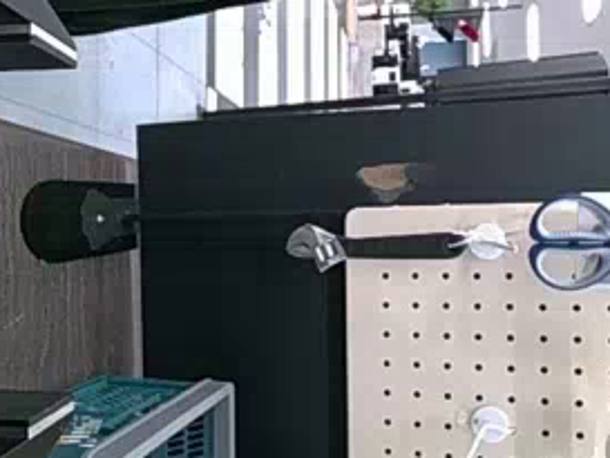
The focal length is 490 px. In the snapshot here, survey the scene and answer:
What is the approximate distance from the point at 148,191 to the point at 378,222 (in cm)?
27.0

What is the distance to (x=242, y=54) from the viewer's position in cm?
219.2

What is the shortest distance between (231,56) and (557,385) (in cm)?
196.4

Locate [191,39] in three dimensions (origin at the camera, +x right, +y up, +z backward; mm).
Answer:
(-430, 718, -1821)

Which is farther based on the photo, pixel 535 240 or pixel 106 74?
pixel 106 74

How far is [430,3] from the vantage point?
12.877 feet

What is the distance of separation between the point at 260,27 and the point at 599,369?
2.267 metres

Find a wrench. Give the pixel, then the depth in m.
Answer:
(398, 244), 0.458 m

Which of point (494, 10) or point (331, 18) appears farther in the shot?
point (494, 10)

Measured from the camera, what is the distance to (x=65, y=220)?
0.473m

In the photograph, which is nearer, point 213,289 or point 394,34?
point 213,289

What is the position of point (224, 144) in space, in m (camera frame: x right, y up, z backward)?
(-0.090, 0.095, -0.539)

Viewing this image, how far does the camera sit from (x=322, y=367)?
510 millimetres

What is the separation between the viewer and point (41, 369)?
17.73 inches

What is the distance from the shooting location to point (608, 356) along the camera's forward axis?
0.431 meters

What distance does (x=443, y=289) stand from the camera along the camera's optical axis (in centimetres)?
46.7

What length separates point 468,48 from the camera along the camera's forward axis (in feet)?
13.844

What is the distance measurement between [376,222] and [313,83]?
283.9 centimetres
